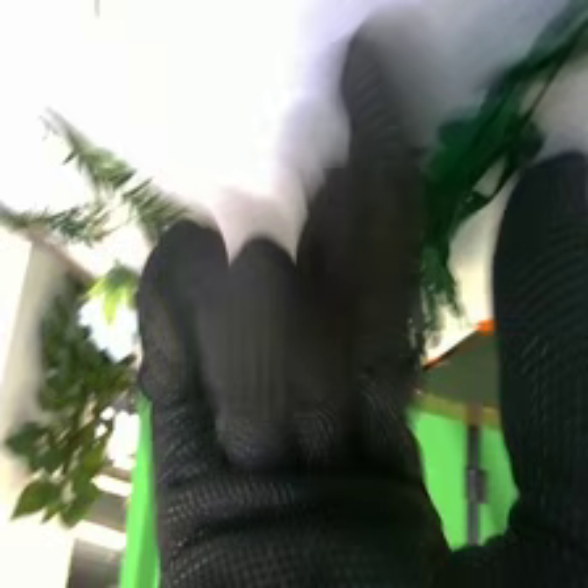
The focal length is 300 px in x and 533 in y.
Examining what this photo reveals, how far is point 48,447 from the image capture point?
97.72 inches

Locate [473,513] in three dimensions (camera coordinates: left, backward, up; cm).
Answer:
(-28.8, -47.8, -20.2)

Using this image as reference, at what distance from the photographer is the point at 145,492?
4.324ft

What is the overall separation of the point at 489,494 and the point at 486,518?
0.071 ft

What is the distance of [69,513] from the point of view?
2.512 m

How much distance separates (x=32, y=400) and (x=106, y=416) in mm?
560

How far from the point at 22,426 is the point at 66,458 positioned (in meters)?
0.355

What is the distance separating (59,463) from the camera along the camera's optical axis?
98.80 inches

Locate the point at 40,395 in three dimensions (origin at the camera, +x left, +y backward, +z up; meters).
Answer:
(2.143, -2.458, -0.484)

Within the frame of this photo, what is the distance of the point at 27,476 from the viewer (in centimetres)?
252.7

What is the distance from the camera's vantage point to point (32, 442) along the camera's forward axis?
2.429 metres

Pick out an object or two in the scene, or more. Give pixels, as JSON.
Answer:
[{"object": "blurred green sprig", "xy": [460, 171]}]

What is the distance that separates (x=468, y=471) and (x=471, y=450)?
0.020 m

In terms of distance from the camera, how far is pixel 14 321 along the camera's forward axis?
2.284m

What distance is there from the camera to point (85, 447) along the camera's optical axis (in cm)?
266.2
